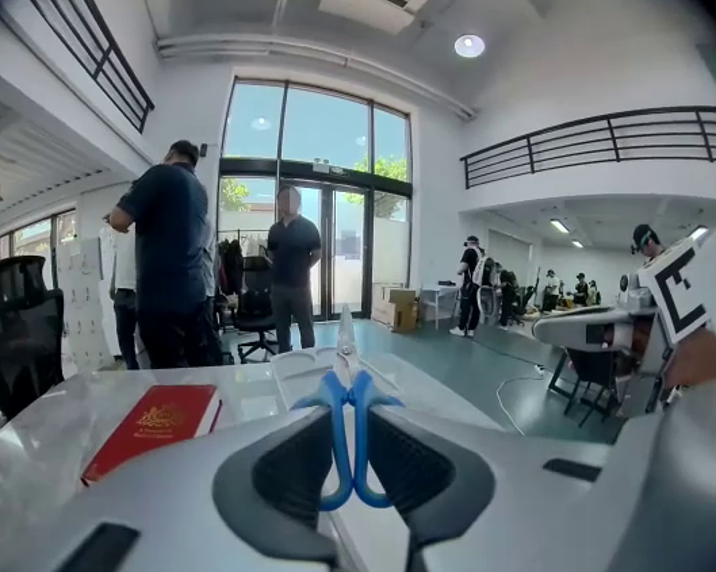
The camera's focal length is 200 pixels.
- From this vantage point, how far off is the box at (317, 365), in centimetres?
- I'd say 41.1 cm.
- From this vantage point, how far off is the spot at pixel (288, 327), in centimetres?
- I'd say 176.2 cm.
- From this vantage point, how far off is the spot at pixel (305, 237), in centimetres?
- I'd say 160.5 cm.
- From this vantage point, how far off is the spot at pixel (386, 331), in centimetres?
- I'd say 312.6 cm.
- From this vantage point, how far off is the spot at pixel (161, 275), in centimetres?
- I'd say 67.5 cm.
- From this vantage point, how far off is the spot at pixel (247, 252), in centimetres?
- I'd say 250.3 cm.
